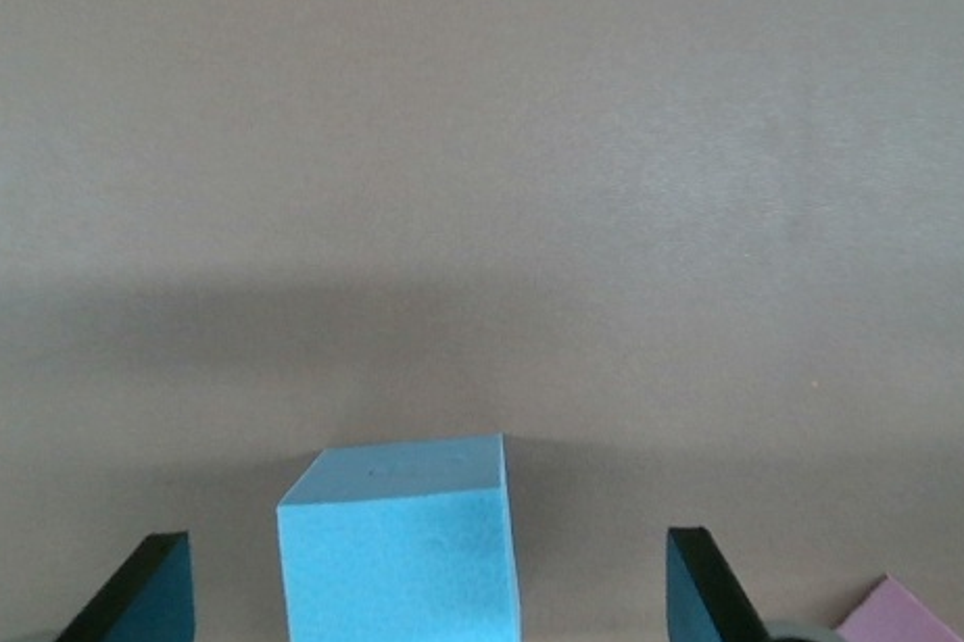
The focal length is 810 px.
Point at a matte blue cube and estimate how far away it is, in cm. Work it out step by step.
Location: (401, 590)
Edges: (286, 592), (514, 572)
Span in pixels = √((514 − 286)² + (592 − 572)²) = 229 px
Actual span ≈ 5.9 cm
Distance = focal length × actual span / span in pixels = 810 × 5.9 / 229 = 20.9 cm
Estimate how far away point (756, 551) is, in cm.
26.4
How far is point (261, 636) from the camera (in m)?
0.268
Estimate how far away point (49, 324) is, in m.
0.268
